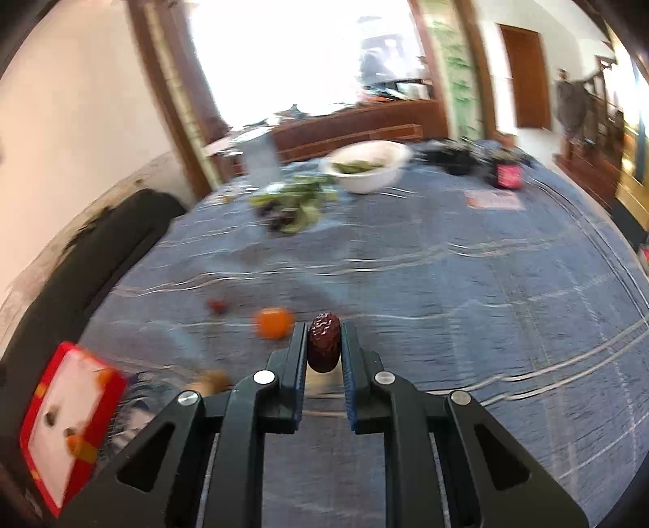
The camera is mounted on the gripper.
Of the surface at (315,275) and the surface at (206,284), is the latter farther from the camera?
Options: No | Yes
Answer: Yes
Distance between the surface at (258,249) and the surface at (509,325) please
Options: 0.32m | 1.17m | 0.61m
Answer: 0.32m
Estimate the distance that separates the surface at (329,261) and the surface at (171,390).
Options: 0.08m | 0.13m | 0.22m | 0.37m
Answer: 0.22m
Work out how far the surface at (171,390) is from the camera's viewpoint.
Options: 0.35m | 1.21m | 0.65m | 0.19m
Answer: 0.19m
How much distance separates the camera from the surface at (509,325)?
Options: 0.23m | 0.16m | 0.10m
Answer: 0.16m
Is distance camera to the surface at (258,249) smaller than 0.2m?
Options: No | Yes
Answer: No
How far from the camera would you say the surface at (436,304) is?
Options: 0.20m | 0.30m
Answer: 0.20m
